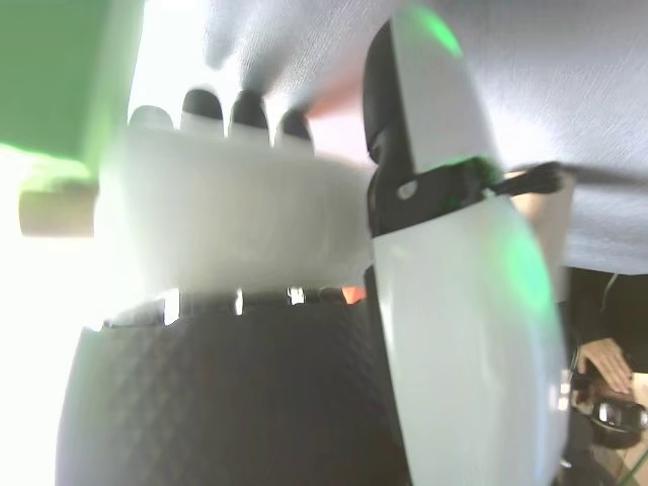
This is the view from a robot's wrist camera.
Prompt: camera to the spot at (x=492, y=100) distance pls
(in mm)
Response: Approx. 111 millimeters

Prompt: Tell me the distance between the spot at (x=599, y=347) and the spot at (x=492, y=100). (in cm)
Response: Approx. 98.0 centimeters

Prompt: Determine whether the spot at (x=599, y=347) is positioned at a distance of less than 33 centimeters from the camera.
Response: No

